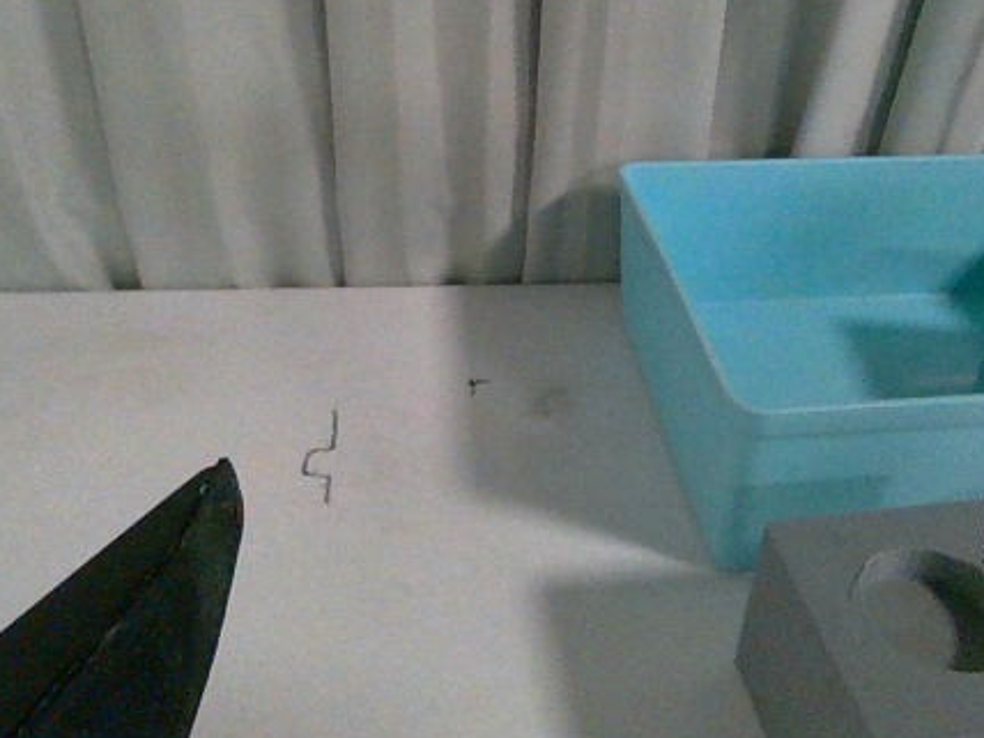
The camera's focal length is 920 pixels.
Question: For the tool to point directly at the round-recess cube seen at 897,660, does it move up or down in the camera picture?
Answer: Down

Question: For the round-recess cube seen at 897,660, what's the left/right correction for the gripper? Roughly is fine. Say it as you would aloud.
Answer: One hundred eleven millimetres to the right

